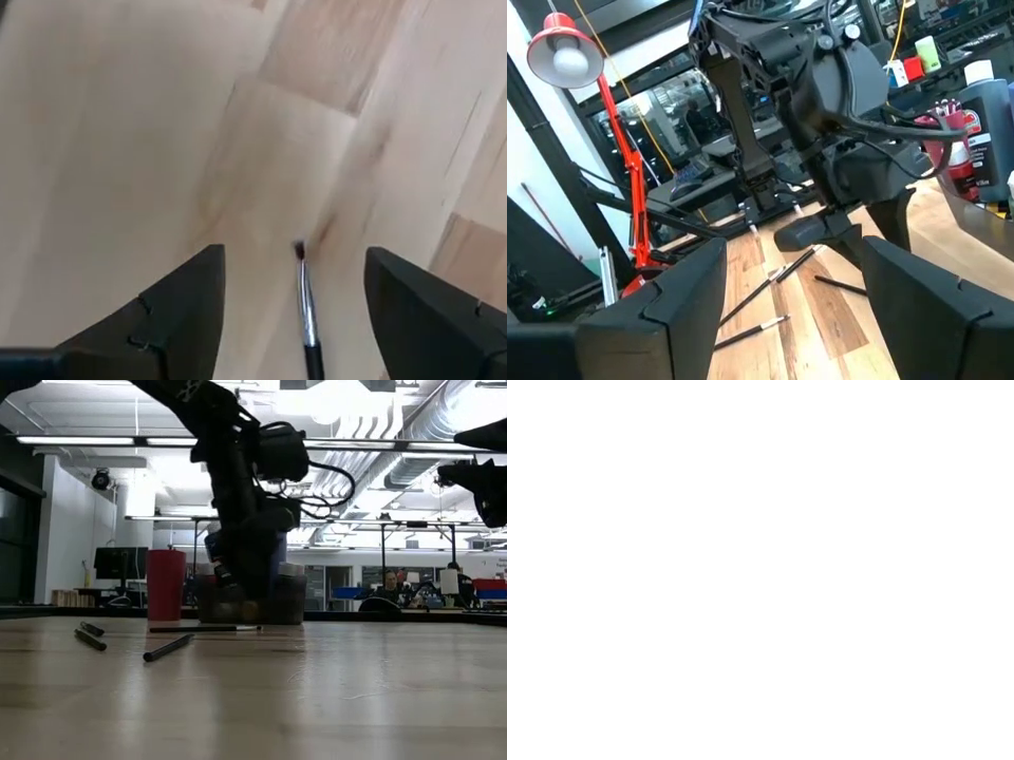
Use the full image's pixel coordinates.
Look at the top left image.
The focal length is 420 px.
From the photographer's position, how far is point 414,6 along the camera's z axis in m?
0.142

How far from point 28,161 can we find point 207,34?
7.6 centimetres

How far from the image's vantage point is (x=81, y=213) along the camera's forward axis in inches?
5.71

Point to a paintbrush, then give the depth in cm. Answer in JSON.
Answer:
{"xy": [306, 339], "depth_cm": 14.8}

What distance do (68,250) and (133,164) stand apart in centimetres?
3.8

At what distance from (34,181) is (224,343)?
88mm

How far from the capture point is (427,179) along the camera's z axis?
146 mm

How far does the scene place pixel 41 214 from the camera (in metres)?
0.145

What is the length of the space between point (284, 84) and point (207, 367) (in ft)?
0.312

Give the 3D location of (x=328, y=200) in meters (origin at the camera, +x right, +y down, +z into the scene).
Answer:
(0.026, 0.004, 0.146)

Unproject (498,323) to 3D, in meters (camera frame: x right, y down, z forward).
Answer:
(0.039, 0.021, 0.065)

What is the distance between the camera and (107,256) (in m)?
0.146

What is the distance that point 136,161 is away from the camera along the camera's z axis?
0.473ft

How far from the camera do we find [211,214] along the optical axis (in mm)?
146

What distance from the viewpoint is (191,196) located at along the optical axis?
14.5 centimetres
